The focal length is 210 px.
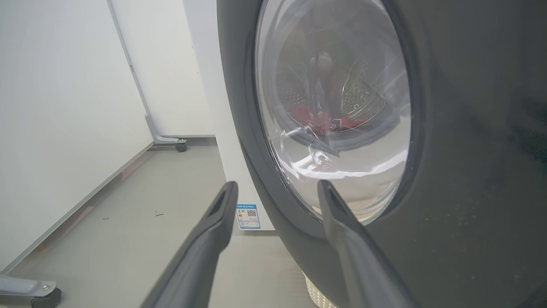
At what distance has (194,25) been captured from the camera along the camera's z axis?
36.0cm

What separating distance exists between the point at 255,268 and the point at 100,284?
15.36 inches

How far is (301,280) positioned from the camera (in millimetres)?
491

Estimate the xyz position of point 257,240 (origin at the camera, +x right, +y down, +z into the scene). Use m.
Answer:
(-0.041, 0.259, 0.596)

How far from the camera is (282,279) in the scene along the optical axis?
1.633 feet

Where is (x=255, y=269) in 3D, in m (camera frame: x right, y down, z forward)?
(-0.040, 0.301, 0.524)

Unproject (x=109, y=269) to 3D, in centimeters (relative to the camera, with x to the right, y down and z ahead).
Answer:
(-42.9, 32.0, 54.4)

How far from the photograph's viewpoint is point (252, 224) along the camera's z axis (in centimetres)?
60.3

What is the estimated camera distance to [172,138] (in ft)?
3.647

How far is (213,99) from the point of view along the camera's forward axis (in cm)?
42.6

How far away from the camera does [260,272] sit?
1.690 ft

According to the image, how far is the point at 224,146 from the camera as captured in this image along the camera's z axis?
48.2cm

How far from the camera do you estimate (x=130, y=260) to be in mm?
566
